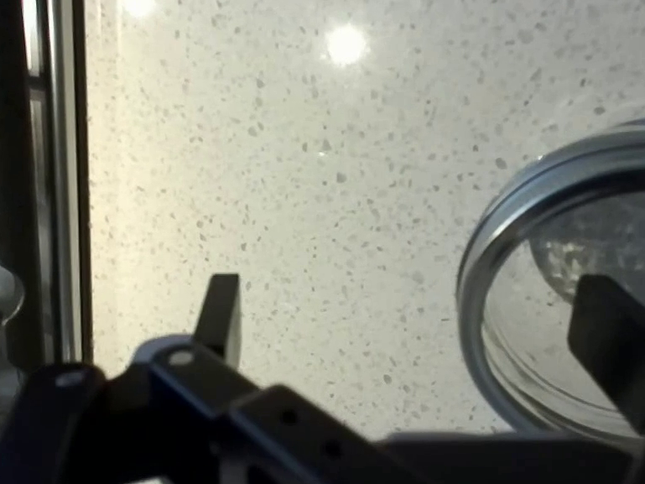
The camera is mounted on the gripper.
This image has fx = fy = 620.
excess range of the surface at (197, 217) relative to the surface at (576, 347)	4.9 inches
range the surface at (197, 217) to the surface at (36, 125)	3.5 inches
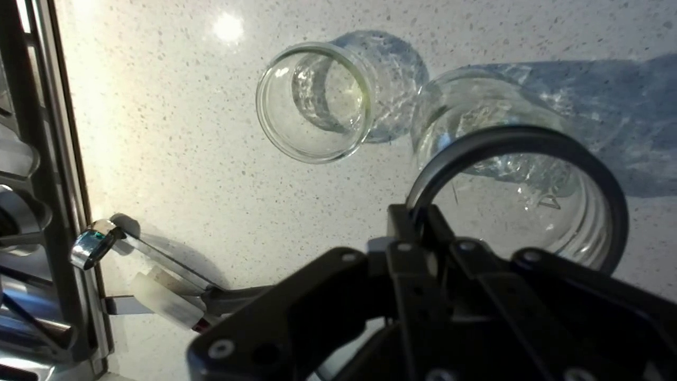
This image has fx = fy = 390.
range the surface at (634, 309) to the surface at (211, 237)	15.2 inches
